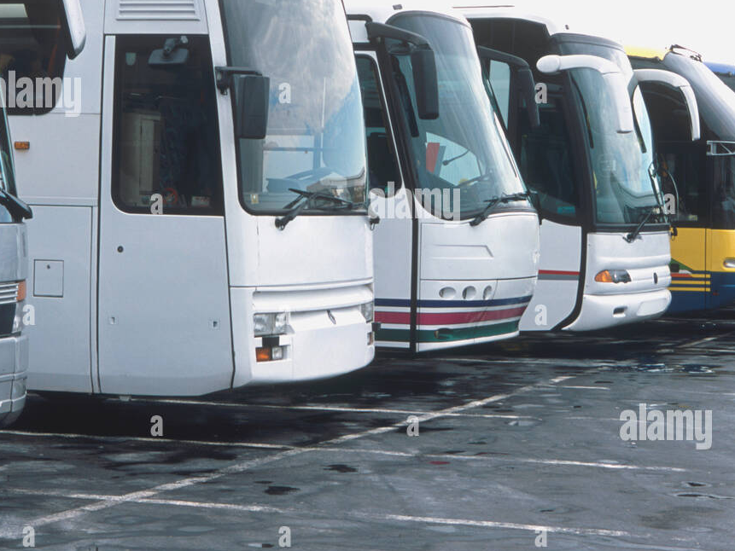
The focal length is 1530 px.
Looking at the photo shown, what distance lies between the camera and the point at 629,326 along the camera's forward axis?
65.9 feet

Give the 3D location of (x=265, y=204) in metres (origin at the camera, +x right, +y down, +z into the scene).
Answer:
(-0.63, -0.44, 9.54)

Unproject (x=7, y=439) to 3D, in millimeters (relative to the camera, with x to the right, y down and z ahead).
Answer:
(-2296, 1047, 9878)

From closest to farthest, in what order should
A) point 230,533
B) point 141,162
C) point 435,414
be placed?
point 230,533 < point 141,162 < point 435,414

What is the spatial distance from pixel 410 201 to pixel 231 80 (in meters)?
3.43

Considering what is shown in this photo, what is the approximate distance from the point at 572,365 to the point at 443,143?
3.26 m

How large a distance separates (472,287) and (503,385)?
3.76ft

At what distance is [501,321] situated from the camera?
13021mm

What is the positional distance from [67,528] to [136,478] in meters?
1.36

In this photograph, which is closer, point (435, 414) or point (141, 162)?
point (141, 162)

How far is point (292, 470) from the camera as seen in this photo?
8.88m

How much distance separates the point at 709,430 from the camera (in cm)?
1068

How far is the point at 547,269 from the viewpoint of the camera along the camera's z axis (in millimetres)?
15033

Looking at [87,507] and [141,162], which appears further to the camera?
[141,162]

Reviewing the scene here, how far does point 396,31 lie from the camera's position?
11.8 meters

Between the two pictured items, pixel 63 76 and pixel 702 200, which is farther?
pixel 702 200

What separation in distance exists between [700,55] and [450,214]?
827cm

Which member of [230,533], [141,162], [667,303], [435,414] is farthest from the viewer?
[667,303]

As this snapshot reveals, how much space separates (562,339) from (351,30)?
634cm

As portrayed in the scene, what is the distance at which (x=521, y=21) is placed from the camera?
15894mm

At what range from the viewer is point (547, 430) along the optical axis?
10.6 meters

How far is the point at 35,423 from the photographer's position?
34.7 ft

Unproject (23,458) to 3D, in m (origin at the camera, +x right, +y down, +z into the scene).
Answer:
(-2.04, 1.09, 9.19)
